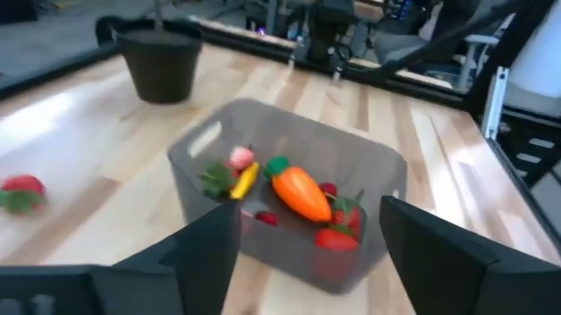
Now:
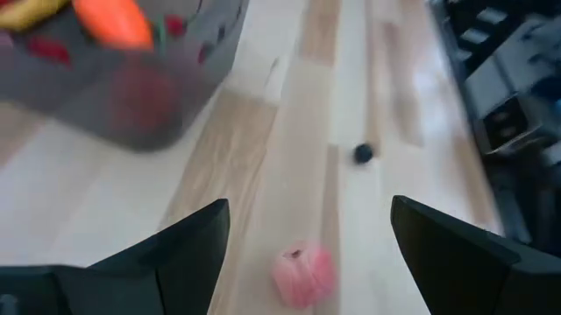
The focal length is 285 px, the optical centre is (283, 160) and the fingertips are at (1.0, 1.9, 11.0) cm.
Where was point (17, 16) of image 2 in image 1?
[240, 193]
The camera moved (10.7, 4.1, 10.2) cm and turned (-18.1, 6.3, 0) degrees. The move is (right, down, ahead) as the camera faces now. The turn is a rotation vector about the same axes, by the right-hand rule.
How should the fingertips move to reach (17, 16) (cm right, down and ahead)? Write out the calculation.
Match in image 1: (240, 193)
Lens distortion: small
With the camera's turn undone = (240, 193) rotated by (18.1, -6.3, 0) degrees = (206, 102)
Disparity in x = 206 − 17 = 189 px
Pixels from centre = 206 − 283 = -77 px
Depth = (focal length × move right − pixels from centre × move ahead) ÷ disparity = (285 × 10.7 − (-77) × 10.2) ÷ 189 = (3049.5 − (-785.4)) ÷ 189 = 3834.9 ÷ 189 = 20.3 cm
Right of the camera ≈ -19.1 cm
Down from the camera ≈ -10.4 cm
From the fingertips = (right, down, depth) − fingertips = (-19.1, -10.4, 20.3) − (1.0, 1.9, 11.0) = (-20.1, -12.3, 9.3) cm
Between the fingers? no
